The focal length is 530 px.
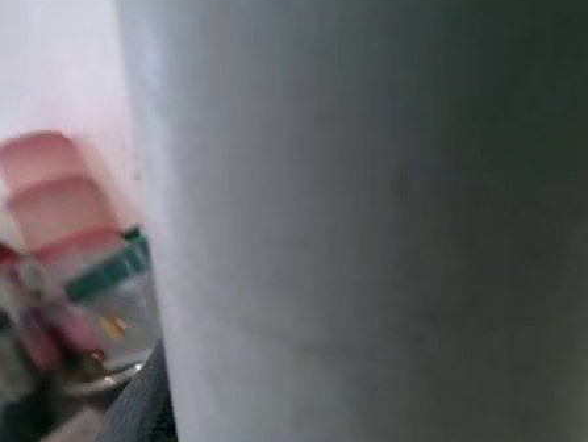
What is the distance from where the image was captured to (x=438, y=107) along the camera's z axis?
1.78 inches

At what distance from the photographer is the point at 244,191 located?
53 millimetres

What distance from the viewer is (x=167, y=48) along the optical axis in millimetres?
52

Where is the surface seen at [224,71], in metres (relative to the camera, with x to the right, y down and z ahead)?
(-0.006, -0.014, 0.050)

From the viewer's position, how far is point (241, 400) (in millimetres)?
60

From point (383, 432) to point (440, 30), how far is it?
40 mm

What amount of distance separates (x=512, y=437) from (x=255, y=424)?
2.8 cm

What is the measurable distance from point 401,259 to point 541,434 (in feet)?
0.089

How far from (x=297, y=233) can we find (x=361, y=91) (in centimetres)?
1.5

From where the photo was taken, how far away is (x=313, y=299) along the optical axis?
0.174 feet

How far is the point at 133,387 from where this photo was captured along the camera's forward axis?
72mm

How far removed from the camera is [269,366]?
0.189 ft

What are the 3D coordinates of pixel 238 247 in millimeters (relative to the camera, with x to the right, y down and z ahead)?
(-6, 3, 55)

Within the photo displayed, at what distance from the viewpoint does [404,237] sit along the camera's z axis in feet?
0.161

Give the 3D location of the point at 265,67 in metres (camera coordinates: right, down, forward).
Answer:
(-0.003, -0.014, 0.048)

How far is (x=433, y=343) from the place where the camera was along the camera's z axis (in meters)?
0.053
